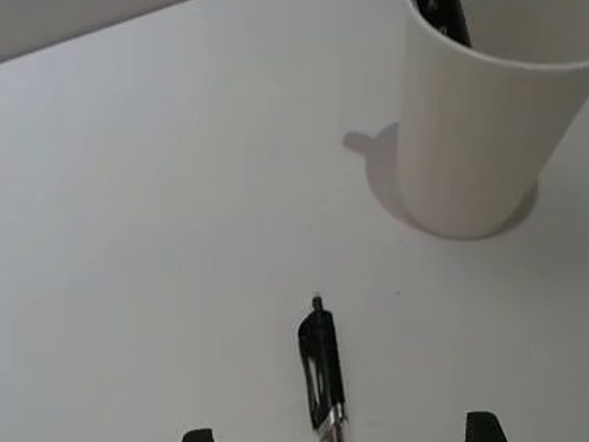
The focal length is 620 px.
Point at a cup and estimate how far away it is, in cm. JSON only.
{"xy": [491, 106], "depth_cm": 22.7}
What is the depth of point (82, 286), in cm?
27.7
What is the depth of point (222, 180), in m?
0.322
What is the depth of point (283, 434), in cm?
24.3
